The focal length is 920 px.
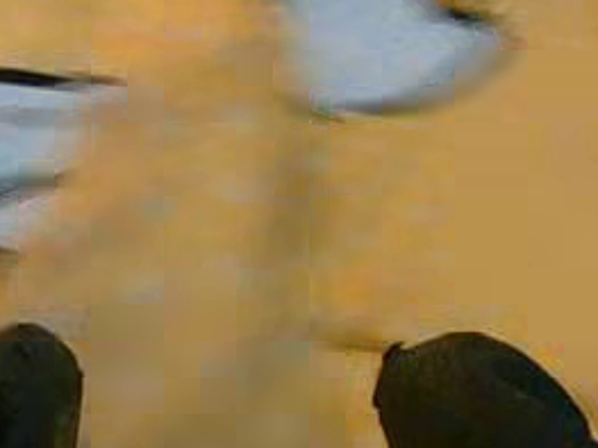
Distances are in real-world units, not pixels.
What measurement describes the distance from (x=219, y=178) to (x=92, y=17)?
0.09 meters

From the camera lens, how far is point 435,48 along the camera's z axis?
41.3 centimetres

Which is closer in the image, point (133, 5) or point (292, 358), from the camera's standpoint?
point (292, 358)

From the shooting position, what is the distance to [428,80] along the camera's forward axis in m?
0.39

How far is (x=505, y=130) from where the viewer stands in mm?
377

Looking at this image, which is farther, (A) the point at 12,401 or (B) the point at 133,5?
(B) the point at 133,5

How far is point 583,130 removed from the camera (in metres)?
0.39

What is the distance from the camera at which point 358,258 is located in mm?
304

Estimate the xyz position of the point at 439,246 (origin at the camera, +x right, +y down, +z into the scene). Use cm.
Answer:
(4.6, 0.8, 31.8)

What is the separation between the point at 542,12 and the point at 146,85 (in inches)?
8.47

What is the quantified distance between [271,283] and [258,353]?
0.03 meters

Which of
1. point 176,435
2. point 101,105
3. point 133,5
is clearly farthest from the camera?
point 133,5

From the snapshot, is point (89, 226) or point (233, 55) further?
point (233, 55)

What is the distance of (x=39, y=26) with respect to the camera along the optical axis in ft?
1.05

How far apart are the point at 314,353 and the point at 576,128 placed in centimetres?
17.1

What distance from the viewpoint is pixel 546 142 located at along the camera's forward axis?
37.5 cm

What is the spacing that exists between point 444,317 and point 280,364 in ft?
0.19

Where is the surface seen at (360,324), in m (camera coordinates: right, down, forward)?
(0.018, 0.031, 0.283)

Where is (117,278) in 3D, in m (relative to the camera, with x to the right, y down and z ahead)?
(-0.052, 0.016, 0.256)

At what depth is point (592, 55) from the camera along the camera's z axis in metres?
0.43

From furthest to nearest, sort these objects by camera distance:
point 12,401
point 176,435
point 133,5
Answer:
point 133,5 → point 176,435 → point 12,401

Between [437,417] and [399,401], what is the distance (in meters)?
0.01

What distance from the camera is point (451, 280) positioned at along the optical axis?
0.31 m
